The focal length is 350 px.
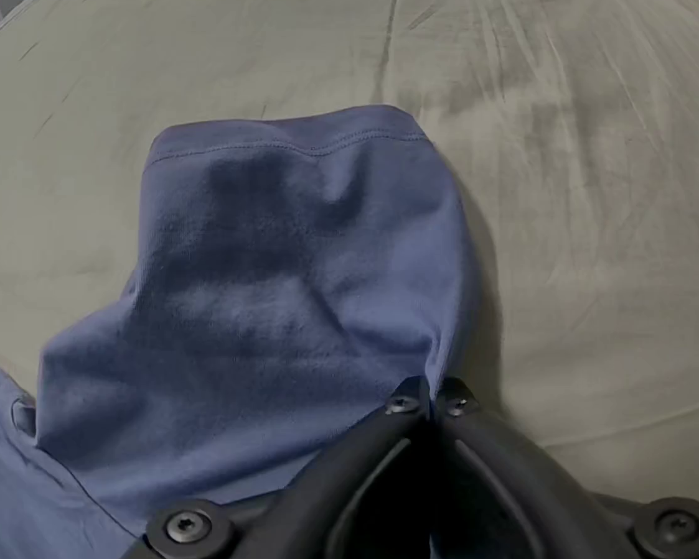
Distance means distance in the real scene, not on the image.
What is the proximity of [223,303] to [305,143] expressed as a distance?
7.2 centimetres

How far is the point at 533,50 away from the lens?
6.49 inches

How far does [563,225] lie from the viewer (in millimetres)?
122

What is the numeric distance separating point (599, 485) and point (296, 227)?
143 millimetres

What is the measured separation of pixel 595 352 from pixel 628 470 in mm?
47

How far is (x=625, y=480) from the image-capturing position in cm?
8.5

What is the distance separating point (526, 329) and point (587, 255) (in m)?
0.042

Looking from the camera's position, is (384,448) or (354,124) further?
(354,124)

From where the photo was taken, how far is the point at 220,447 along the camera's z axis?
10.7 cm

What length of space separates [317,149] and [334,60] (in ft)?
0.247

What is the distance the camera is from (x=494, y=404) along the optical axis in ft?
0.341

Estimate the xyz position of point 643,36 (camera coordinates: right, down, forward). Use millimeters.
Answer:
(237, -203, 172)

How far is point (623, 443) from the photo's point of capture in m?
0.090

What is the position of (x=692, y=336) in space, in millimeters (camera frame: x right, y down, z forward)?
(137, 30, 97)

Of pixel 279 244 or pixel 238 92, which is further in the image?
pixel 238 92

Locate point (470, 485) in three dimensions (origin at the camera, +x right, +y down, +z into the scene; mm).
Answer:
(25, 49, 71)

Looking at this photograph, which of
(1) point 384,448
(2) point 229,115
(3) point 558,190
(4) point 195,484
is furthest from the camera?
(2) point 229,115

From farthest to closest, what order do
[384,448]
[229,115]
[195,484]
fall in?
1. [229,115]
2. [195,484]
3. [384,448]

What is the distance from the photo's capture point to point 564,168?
132mm

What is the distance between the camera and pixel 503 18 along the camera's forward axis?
0.182m

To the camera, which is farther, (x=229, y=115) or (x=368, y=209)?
(x=229, y=115)

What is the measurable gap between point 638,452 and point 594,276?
2.81 inches

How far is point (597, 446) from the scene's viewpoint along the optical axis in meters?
0.092
